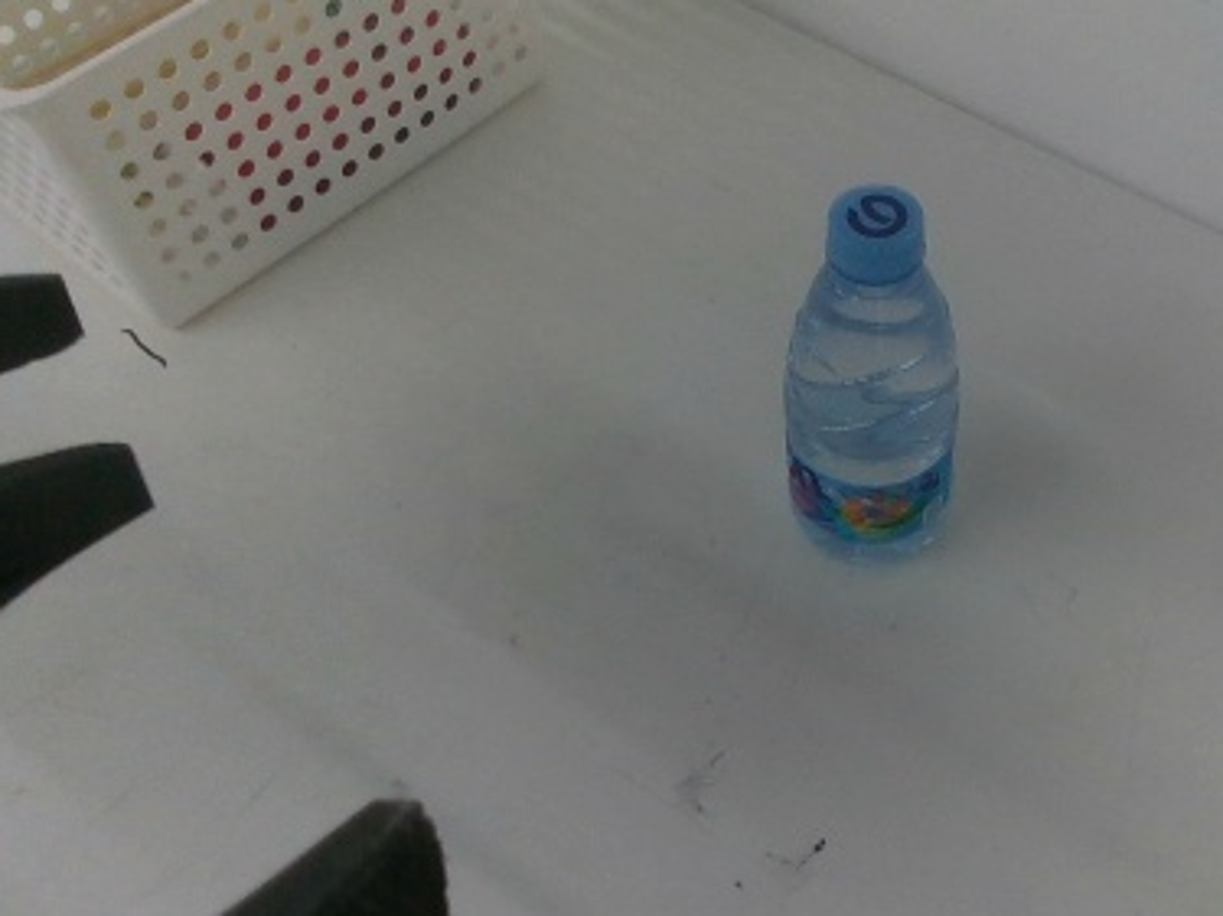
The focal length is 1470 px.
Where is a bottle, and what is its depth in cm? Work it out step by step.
Position in the image: (872, 340)
Opposite edges: (787, 373), (957, 373)
Size in the image = 957 - 787 = 170 px
Real size ~ 5.9 cm
Distance = focal length * real size / size in the image = 1470 * 5.9 / 170 = 51.0 cm
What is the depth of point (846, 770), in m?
0.529
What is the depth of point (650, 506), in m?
0.597
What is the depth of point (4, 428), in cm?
62.2
